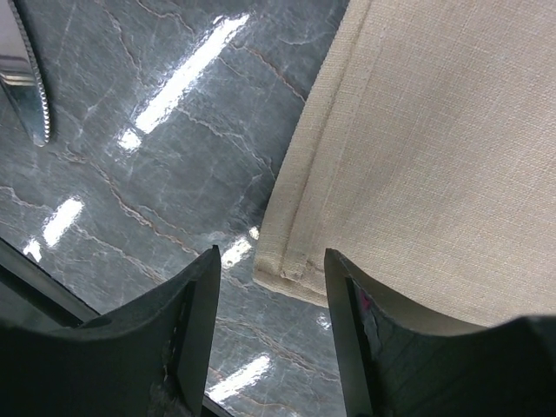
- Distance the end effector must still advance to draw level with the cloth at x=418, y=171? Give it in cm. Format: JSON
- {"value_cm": 2.8}
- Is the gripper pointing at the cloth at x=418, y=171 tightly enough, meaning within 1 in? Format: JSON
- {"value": false}
